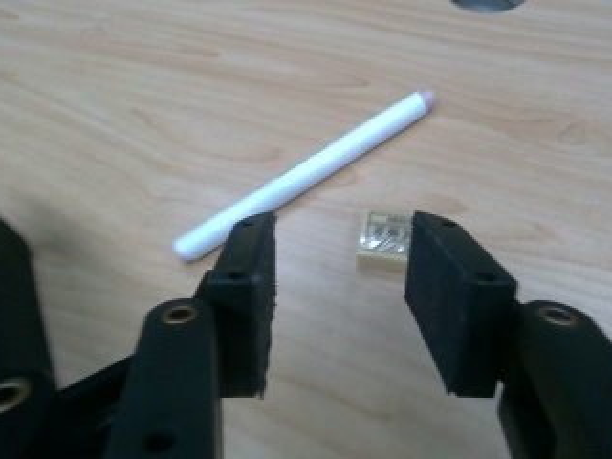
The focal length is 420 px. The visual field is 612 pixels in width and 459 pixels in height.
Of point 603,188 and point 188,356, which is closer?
point 188,356

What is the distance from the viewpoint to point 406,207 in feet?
0.62

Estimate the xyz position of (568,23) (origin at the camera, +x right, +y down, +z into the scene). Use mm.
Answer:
(150, -117, 237)

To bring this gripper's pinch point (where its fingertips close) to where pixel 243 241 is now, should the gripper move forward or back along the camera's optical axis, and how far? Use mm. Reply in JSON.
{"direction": "back", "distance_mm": 20}

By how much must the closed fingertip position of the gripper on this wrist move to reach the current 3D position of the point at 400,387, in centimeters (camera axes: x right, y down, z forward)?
(2.7, 5.1, 3.9)

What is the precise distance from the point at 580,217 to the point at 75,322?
0.22m

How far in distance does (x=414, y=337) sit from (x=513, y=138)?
111mm

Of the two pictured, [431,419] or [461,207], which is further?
[461,207]

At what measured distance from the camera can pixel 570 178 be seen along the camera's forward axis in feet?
0.61

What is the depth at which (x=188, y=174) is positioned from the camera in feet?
0.70

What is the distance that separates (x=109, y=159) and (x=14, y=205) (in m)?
0.05

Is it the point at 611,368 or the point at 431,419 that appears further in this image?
the point at 431,419

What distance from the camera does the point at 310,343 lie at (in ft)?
0.53

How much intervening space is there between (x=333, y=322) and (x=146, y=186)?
0.391 ft

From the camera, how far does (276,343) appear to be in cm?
16.4

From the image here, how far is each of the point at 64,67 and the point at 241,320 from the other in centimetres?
27.3

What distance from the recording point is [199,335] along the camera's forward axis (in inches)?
2.62

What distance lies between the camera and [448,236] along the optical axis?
0.09 m

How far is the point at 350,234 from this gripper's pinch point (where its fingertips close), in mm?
73

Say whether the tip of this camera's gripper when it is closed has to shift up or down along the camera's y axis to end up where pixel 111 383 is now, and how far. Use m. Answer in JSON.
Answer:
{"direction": "down", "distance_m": 0.018}

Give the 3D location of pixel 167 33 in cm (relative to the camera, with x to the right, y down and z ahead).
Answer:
(-9.3, -13.2, 27.7)

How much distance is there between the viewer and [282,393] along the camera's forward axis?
0.507 feet

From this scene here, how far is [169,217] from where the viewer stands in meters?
0.20

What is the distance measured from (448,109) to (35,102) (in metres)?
0.25

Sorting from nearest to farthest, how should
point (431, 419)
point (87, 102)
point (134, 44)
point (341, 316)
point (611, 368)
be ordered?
point (611, 368)
point (431, 419)
point (341, 316)
point (87, 102)
point (134, 44)

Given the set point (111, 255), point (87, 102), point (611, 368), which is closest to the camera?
point (611, 368)

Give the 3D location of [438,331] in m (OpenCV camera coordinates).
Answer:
(0.028, 0.022, 0.088)
